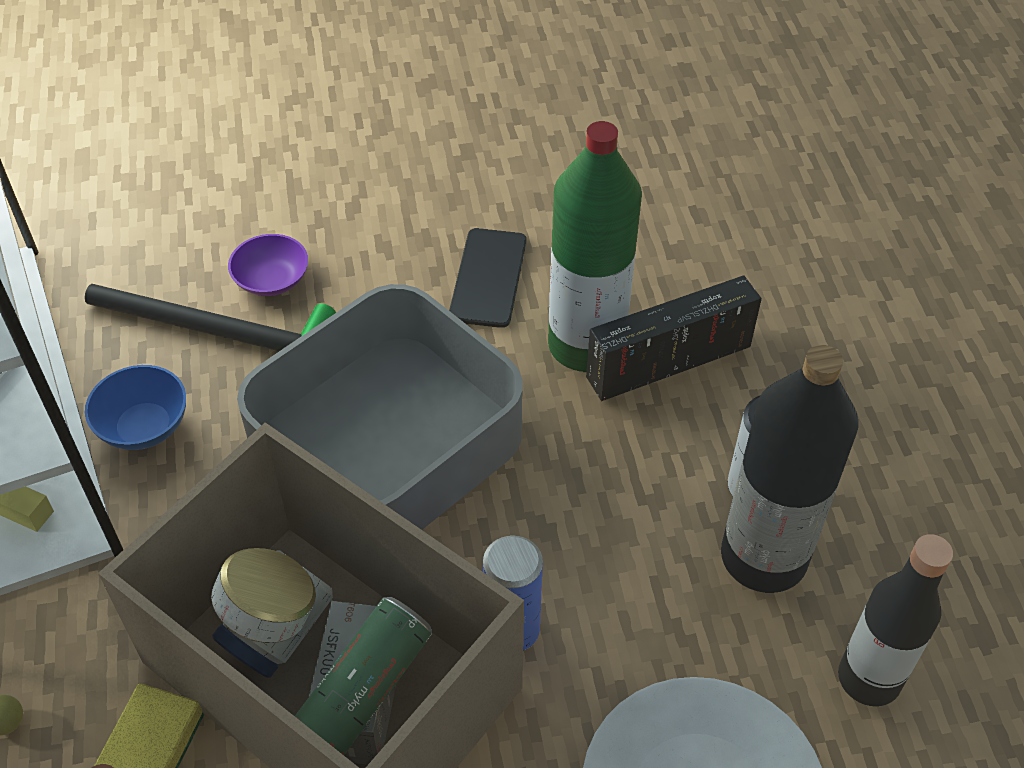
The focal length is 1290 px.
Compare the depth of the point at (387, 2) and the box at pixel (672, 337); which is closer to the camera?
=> The box at pixel (672, 337)
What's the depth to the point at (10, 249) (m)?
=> 1.33 m
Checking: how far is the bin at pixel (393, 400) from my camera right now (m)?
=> 1.41 m
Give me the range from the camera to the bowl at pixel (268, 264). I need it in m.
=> 1.54 m
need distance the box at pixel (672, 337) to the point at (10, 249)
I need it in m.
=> 0.70 m
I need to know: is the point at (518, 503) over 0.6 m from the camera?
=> Yes
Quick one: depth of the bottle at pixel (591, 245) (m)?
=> 1.28 m
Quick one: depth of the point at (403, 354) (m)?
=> 1.45 m
